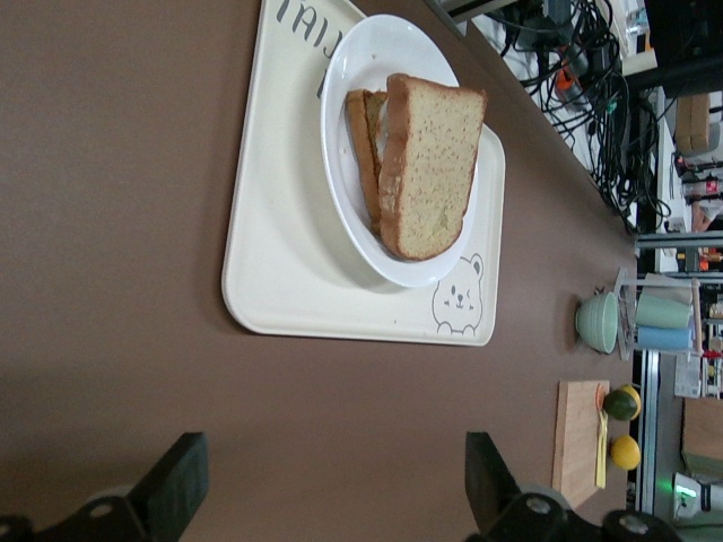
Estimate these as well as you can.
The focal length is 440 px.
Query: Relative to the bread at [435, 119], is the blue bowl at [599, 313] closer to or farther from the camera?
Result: farther
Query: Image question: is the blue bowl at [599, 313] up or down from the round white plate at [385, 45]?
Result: down
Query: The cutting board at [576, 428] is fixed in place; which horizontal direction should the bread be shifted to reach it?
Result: right
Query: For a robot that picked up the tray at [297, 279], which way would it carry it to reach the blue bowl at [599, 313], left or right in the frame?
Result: right
